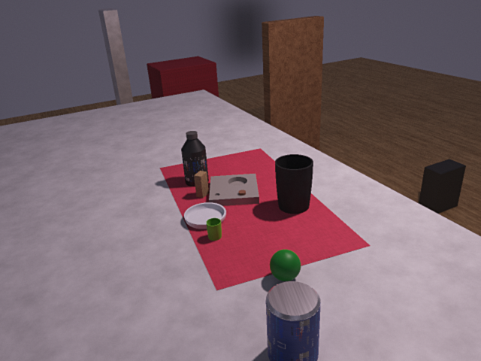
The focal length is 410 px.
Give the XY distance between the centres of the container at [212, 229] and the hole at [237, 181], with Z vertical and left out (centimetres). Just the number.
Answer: 22.9
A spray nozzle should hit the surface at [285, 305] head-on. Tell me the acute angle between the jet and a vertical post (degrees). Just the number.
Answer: 0
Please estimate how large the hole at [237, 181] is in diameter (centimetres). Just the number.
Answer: 5.1
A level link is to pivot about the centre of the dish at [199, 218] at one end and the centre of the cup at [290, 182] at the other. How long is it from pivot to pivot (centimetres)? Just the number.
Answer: 21.3
